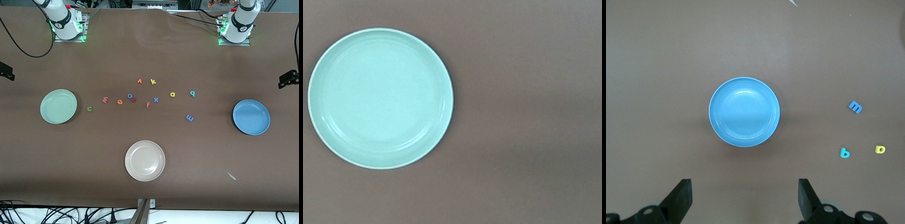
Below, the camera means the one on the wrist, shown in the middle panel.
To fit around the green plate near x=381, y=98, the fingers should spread 20 centimeters.
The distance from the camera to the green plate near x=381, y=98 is 56 centimeters.
